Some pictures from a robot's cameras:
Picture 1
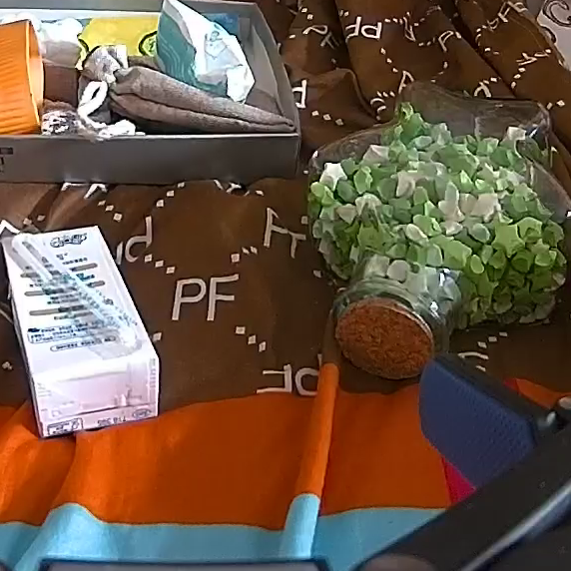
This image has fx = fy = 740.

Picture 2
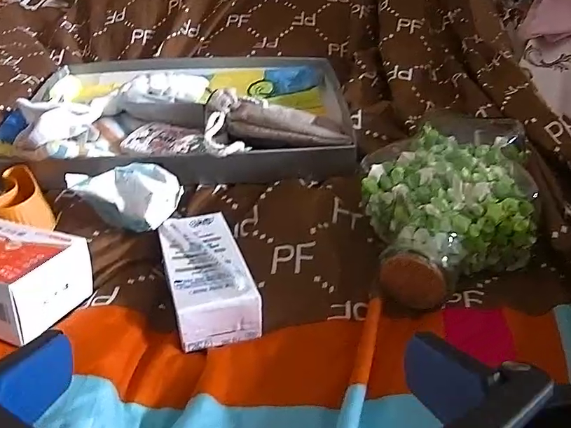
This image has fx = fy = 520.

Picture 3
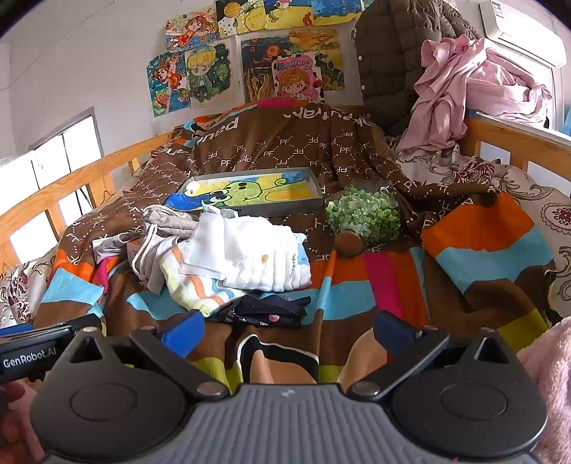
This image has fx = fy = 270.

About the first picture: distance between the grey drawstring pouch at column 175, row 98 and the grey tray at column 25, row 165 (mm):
98
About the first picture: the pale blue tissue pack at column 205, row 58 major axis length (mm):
74
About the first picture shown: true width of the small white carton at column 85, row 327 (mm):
53
